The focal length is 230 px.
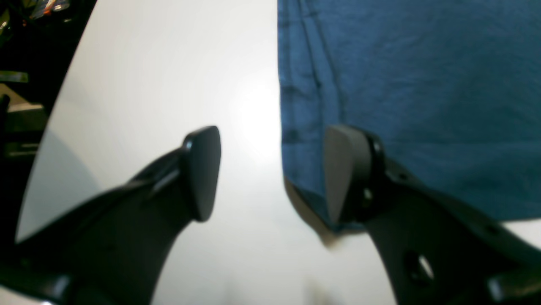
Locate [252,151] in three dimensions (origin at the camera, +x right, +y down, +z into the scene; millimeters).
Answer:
(-24, -4, 241)

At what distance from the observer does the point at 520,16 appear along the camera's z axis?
11.44 inches

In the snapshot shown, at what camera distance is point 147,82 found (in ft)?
0.949

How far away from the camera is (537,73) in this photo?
0.829 feet

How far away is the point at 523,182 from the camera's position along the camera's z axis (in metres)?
0.202

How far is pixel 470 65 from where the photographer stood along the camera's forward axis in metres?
0.263

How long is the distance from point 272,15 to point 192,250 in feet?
1.022

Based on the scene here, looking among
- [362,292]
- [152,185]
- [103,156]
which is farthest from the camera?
[103,156]

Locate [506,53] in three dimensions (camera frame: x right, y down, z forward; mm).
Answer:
(276, -121, 267)

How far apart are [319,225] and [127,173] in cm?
20.3

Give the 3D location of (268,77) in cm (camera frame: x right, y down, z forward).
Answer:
(-0.8, -9.4, 28.0)

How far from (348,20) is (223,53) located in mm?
173

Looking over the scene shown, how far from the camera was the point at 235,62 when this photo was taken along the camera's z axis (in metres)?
0.293

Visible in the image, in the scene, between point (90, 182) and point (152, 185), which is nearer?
point (152, 185)

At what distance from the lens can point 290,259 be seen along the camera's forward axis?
197 millimetres

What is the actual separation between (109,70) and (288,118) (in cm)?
24.9

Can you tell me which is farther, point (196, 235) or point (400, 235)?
point (196, 235)

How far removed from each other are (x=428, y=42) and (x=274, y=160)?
0.800ft

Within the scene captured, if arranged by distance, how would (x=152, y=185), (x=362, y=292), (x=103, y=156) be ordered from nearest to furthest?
(x=152, y=185) < (x=362, y=292) < (x=103, y=156)

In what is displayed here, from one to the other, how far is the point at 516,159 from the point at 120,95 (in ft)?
1.417

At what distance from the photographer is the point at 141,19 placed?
1.112 feet

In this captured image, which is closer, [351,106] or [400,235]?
[400,235]

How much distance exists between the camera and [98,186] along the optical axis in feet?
0.775
